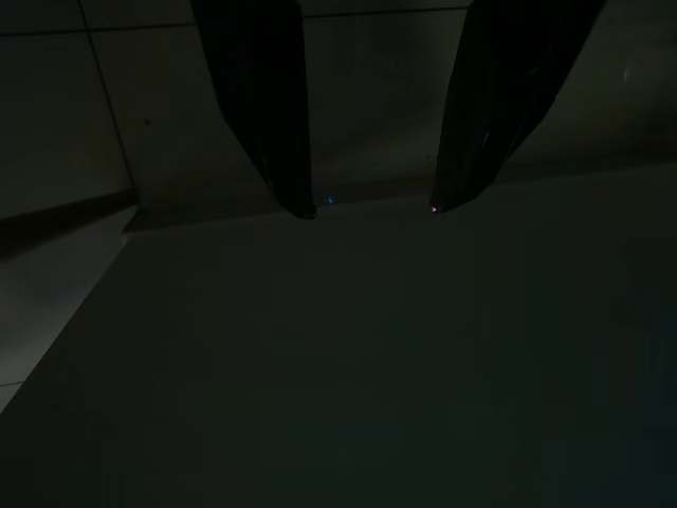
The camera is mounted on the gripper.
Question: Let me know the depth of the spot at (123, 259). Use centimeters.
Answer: 54.3 centimeters

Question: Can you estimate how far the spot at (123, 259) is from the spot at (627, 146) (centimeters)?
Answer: 95.4 centimeters

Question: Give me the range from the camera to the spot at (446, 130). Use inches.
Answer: 3.7 inches

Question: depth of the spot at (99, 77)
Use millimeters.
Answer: 620 millimeters

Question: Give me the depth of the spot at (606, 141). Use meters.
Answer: 0.837 meters

